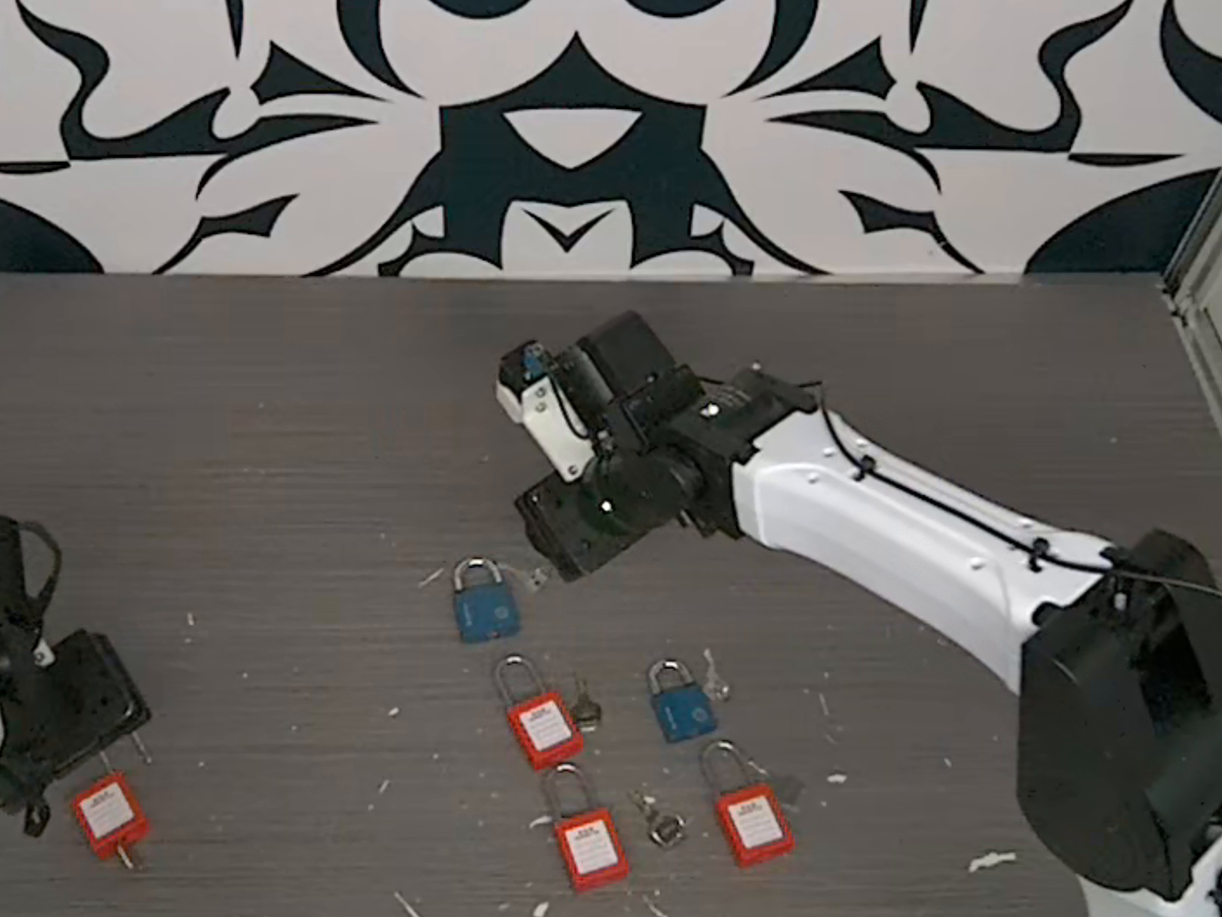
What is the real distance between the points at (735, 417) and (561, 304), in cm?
59.6
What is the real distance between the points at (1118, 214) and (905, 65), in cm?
28.5
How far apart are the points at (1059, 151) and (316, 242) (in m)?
0.691
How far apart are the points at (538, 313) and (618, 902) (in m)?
0.575
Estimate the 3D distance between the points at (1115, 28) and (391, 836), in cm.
86.4
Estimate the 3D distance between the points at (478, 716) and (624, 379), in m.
0.338
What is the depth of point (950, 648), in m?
0.598
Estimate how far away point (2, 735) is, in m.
0.640
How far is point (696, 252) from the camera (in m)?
1.273
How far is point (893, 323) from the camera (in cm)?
124.6
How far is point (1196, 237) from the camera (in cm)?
124.0
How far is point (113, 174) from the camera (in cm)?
119.5
